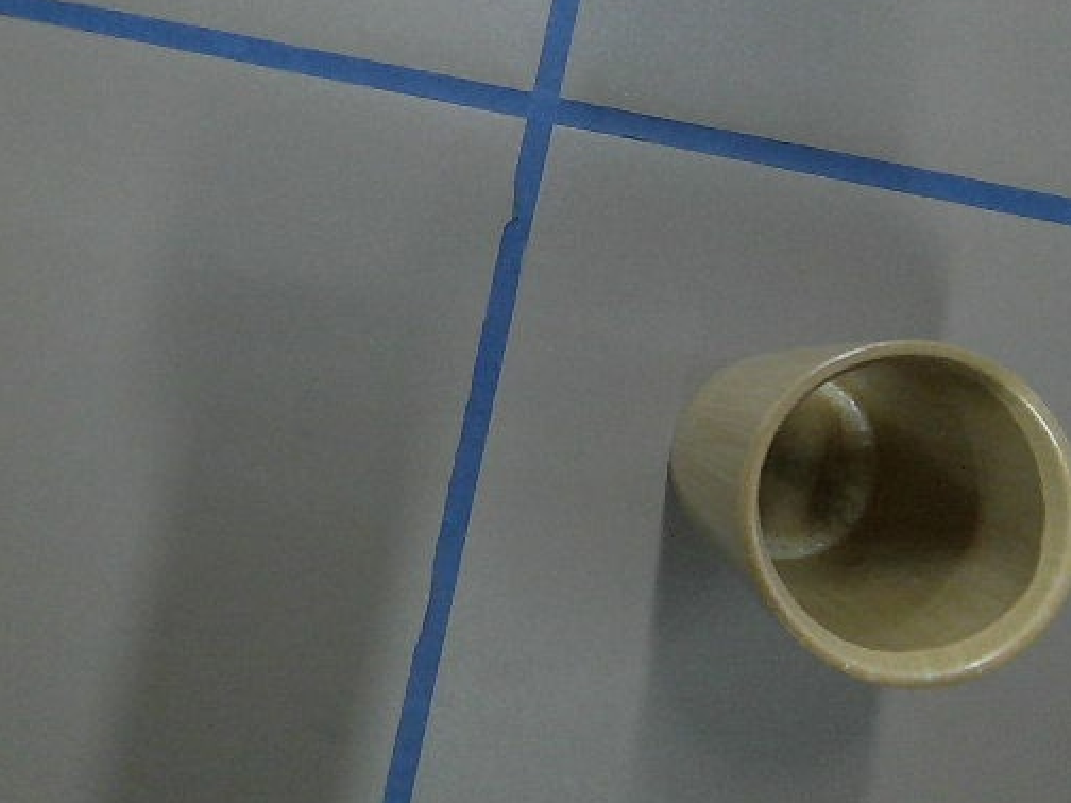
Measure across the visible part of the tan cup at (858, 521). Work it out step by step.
Real size ≈ 9.1 cm
Edges: (766, 602), (1019, 381)
Apparent size = √((1019 − 766)² + (602 − 381)²) = 336 px
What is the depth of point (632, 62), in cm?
36.9
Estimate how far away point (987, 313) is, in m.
0.365
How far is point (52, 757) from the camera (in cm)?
36.7
